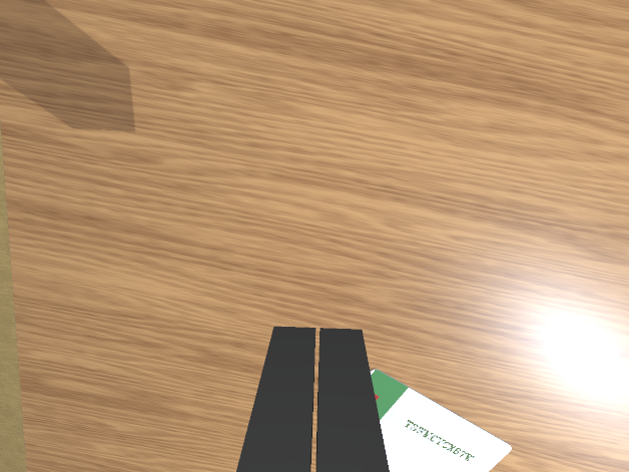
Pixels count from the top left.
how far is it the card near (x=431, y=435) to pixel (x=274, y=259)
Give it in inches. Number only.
4.8

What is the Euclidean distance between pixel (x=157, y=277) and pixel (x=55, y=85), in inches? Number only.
3.5

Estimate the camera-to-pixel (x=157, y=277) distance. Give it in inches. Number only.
6.4

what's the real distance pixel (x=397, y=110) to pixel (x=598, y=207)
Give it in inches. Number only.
3.6

